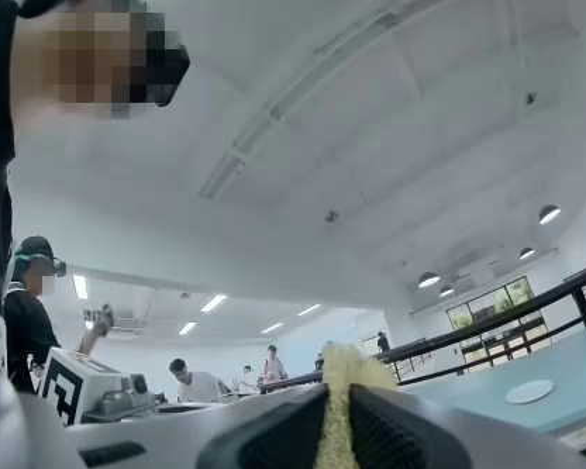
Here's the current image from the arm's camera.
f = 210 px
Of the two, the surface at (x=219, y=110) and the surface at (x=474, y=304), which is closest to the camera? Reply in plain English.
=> Between the surface at (x=219, y=110) and the surface at (x=474, y=304), the lens is nearest to the surface at (x=219, y=110).
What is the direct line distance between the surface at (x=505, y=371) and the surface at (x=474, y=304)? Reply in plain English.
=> The surface at (x=474, y=304) lies at a distance from the surface at (x=505, y=371) of about 5.9 metres.
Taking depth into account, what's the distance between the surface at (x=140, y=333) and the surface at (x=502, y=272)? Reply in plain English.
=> As the crow flies, the surface at (x=140, y=333) to the surface at (x=502, y=272) is 10.4 metres.
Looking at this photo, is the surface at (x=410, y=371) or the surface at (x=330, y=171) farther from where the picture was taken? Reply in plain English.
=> Seen from the camera, of the surface at (x=410, y=371) and the surface at (x=330, y=171) the further one is the surface at (x=410, y=371).
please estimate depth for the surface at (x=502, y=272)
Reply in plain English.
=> Seen from the camera, the surface at (x=502, y=272) lies at a depth of 4.2 metres.
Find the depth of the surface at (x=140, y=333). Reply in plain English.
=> The distance between the lens and the surface at (x=140, y=333) is 5.1 metres.
